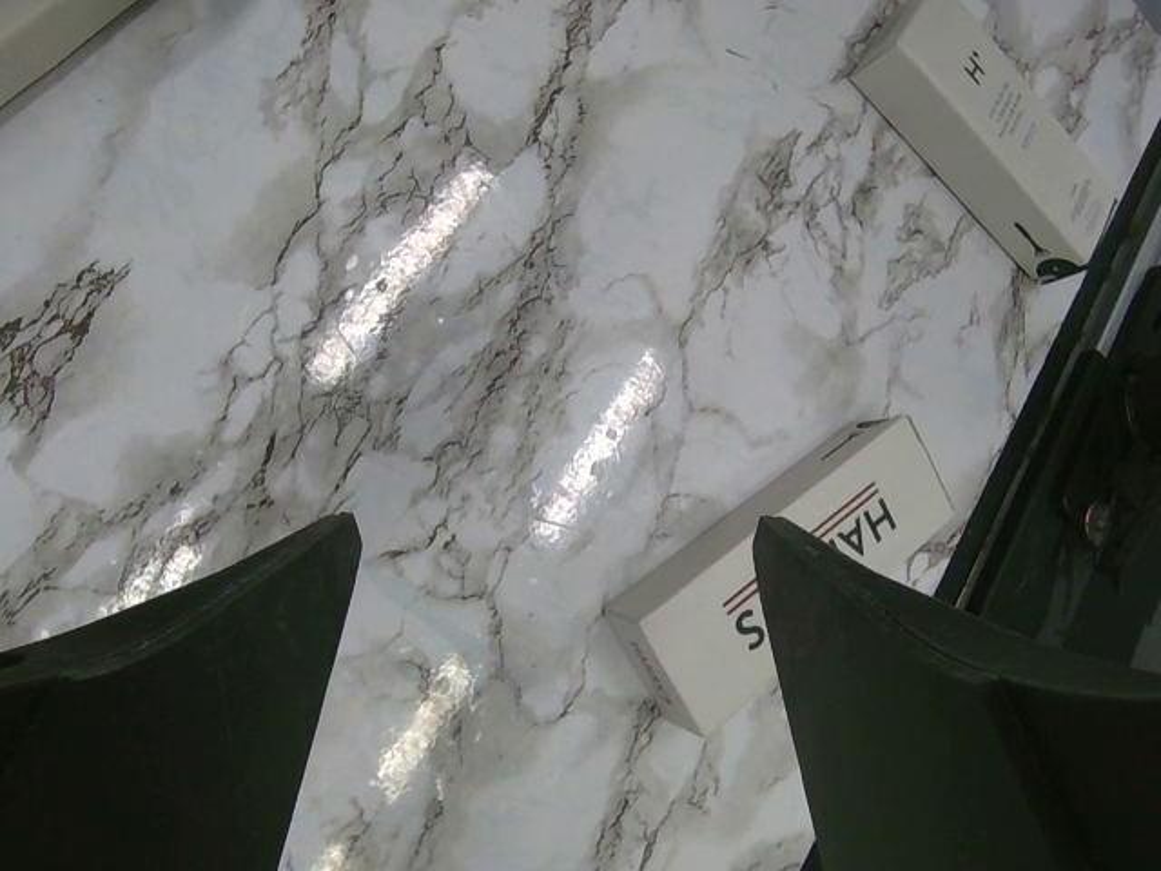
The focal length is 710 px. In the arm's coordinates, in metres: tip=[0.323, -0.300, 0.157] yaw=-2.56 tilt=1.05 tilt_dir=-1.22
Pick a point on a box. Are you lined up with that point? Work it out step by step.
Box: at (936, 77)
Spot straight below the gripper: (435, 535)
Gap right in the image ≈ 0.235 m
Gap up in the image ≈ 0.228 m
Image right, in the arm's axes = (cos(yaw), sin(yaw)) = (cos(-2.56), sin(-2.56)) = (-0.836, -0.549)
Image up, in the arm's axes = (-sin(yaw), cos(yaw)) = (0.549, -0.836)
Move = gap right × image right + gap up × image up = 0.235 × (-0.836, -0.549) + 0.228 × (0.549, -0.836) = (-0.071, -0.320) m
Target = tip + move = (0.323, -0.300) + (-0.071, -0.320) = (0.252, -0.620) m
Length of the move = √((-0.071)² + (-0.320)²) = 0.328 m
Lined up (within 0.02 m)? 0.328 ≥ 0.02, so no
